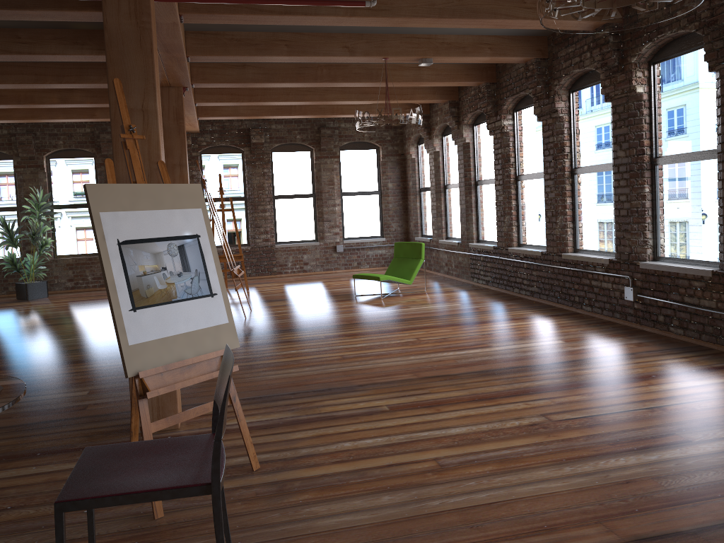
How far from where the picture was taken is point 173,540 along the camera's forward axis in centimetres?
268

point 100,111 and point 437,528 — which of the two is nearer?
point 437,528

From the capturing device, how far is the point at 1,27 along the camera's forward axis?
6345 millimetres

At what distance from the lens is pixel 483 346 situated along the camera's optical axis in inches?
235

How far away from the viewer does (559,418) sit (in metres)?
3.94

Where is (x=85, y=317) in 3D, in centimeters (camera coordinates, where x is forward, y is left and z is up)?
(904, 399, -109)

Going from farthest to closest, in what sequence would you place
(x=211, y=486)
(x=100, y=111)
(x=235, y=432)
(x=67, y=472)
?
(x=100, y=111) → (x=235, y=432) → (x=67, y=472) → (x=211, y=486)

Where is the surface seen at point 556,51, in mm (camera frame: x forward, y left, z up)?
(7591, -2361, 2318)

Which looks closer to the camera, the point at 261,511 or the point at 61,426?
the point at 261,511

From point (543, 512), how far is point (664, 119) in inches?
186

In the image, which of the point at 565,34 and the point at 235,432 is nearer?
the point at 235,432

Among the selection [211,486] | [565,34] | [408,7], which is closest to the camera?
[211,486]

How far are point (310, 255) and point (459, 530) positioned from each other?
11068mm

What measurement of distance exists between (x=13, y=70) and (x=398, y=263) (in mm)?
5987

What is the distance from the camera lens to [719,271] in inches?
212

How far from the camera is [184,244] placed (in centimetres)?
337

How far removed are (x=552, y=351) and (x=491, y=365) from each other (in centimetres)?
76

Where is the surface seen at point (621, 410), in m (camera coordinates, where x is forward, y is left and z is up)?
(4.02, -1.67, -1.08)

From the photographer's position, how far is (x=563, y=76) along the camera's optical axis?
7.47 metres

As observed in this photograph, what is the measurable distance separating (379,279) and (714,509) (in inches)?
265

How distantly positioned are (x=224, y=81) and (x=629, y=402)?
20.9 ft

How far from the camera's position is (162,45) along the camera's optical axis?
244 inches

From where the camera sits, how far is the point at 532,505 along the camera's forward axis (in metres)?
2.84
